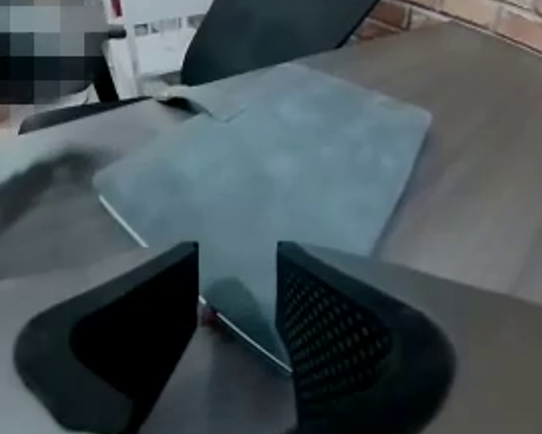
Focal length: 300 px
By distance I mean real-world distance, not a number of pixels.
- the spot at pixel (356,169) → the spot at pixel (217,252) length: 0.094 meters
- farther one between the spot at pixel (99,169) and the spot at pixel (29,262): the spot at pixel (99,169)
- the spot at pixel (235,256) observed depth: 0.151 meters
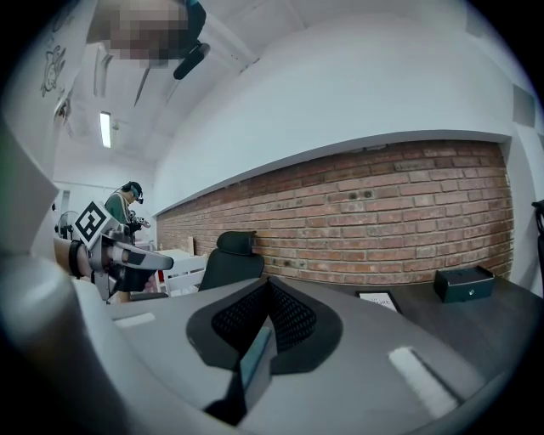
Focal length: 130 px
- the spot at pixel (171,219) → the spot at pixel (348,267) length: 2.663 meters
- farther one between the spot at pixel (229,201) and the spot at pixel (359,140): the spot at pixel (229,201)
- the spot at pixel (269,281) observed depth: 0.099 meters
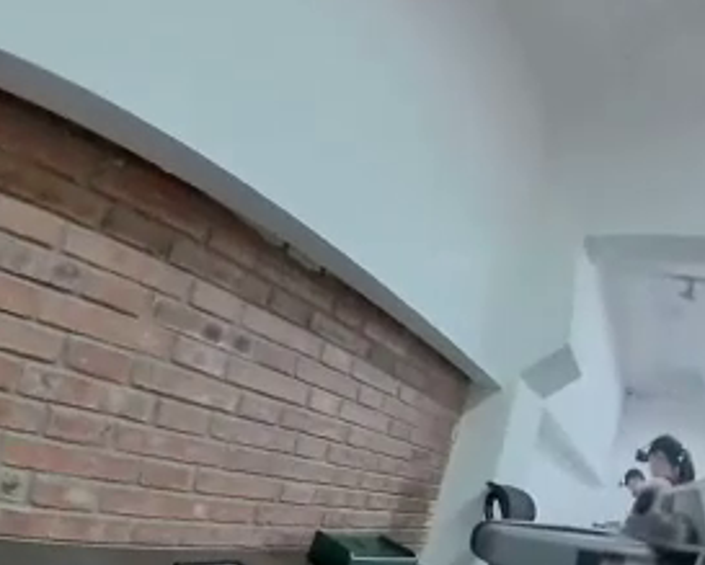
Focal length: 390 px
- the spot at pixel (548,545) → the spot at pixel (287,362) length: 0.732 meters
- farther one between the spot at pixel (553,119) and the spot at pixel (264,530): the spot at pixel (553,119)
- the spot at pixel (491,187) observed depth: 1.397 meters
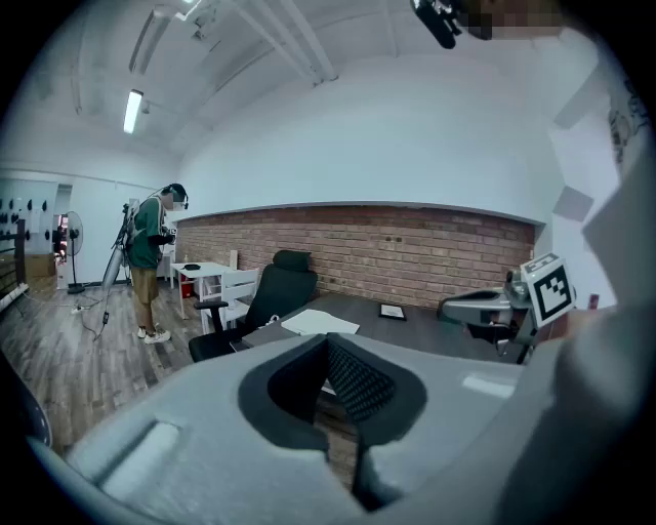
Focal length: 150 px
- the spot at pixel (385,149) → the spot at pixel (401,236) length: 0.607 meters
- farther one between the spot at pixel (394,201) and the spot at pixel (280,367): the spot at pixel (394,201)
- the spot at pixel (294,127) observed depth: 1.168 meters
